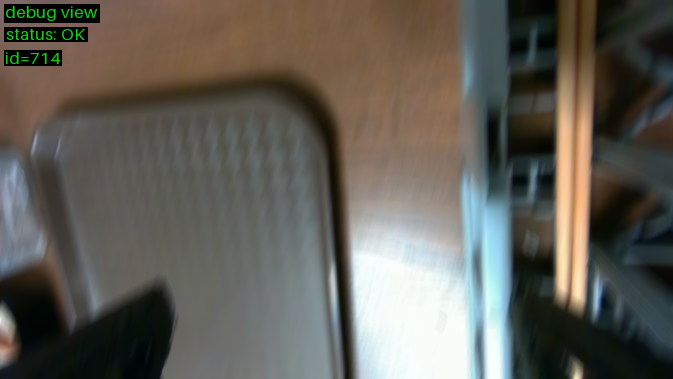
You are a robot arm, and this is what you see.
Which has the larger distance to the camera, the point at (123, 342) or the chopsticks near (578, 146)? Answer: The chopsticks near (578, 146), by depth.
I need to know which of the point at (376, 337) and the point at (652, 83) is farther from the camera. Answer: The point at (376, 337) is further.
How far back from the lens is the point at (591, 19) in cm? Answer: I'd say 14.2 cm.
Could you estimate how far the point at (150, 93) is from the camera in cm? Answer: Close to 27.0 cm.
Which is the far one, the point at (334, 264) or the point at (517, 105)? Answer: That's the point at (334, 264).
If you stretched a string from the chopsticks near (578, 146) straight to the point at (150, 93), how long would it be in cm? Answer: About 28.8 cm.
